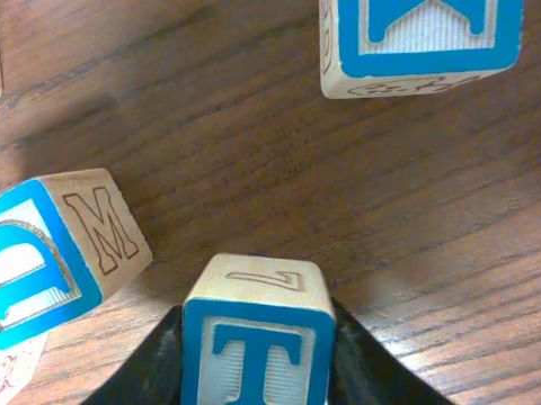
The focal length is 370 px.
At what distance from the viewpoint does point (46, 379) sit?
11.0cm

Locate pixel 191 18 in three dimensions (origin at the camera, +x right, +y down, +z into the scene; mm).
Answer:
(-21, -48, 94)

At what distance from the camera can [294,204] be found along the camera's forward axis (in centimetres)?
10.0

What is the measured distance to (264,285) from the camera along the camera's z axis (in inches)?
3.24

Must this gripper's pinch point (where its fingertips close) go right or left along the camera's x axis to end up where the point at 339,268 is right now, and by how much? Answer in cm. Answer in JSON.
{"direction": "right", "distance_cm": 2.6}

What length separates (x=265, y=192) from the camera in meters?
0.10

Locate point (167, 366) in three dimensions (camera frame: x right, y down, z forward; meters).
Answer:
(-0.020, 0.031, 0.069)

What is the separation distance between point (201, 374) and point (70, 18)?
0.317 feet

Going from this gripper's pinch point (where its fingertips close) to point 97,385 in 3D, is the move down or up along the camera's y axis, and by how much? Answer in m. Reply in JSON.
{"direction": "down", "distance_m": 0.023}

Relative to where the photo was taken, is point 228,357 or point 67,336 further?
point 67,336

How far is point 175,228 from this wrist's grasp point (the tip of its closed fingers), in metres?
0.03

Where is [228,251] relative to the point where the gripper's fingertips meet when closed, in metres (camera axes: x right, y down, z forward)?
(-0.005, -0.021, 0.008)

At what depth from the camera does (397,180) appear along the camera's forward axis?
9.9cm

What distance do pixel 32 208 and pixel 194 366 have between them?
0.05 metres

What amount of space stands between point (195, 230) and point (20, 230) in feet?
0.14

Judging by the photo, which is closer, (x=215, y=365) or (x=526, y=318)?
(x=215, y=365)

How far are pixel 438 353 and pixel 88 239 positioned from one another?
0.320 feet

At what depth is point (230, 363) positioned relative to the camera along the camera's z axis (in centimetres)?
7.4

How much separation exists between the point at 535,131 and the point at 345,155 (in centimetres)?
4.7

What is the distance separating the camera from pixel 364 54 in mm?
65

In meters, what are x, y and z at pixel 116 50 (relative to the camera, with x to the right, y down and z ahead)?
(-0.042, -0.041, 0.096)

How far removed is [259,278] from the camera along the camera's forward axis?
8.6 cm

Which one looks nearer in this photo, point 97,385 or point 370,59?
point 370,59

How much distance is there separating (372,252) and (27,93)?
0.348 ft

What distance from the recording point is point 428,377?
0.11m
